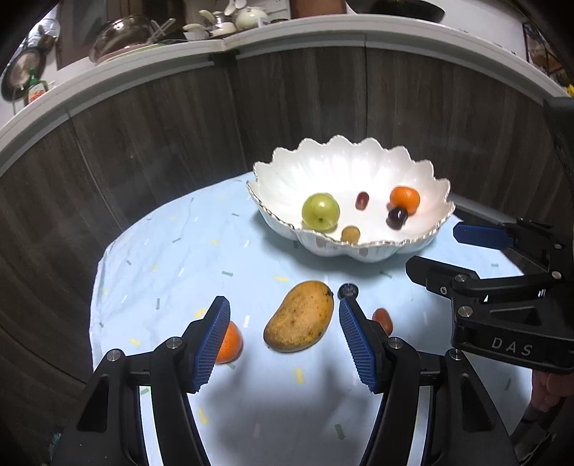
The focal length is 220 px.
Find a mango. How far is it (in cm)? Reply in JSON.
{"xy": [299, 315], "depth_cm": 18.0}
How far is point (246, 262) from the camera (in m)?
0.269
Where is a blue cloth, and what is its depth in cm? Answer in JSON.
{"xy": [161, 272], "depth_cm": 26.7}
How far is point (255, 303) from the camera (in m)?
0.227
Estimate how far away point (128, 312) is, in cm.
21.9
